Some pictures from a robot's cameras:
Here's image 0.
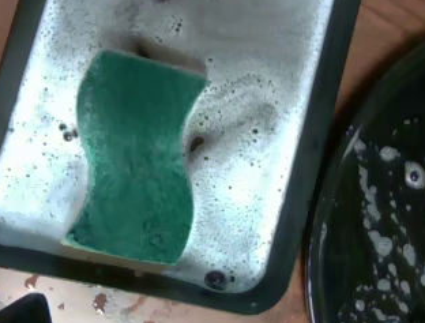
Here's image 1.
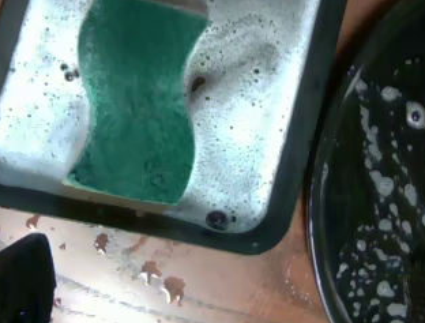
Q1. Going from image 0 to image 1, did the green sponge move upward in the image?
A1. Yes

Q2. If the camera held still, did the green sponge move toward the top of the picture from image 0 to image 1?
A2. Yes

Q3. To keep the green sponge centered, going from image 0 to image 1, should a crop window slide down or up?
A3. Up

